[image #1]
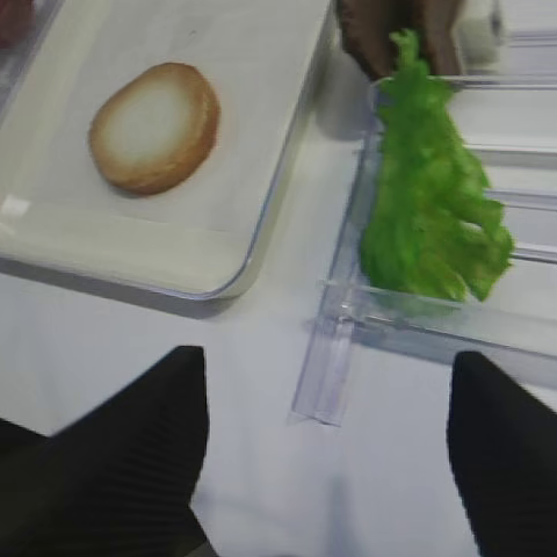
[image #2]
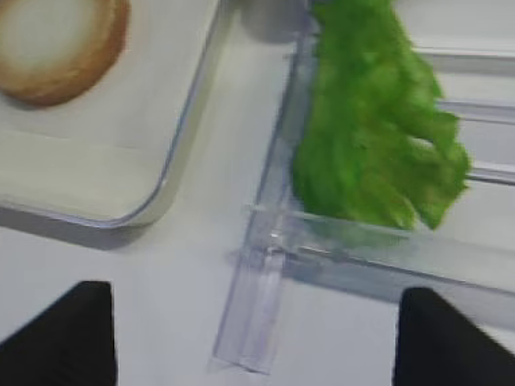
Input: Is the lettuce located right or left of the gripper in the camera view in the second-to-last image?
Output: right
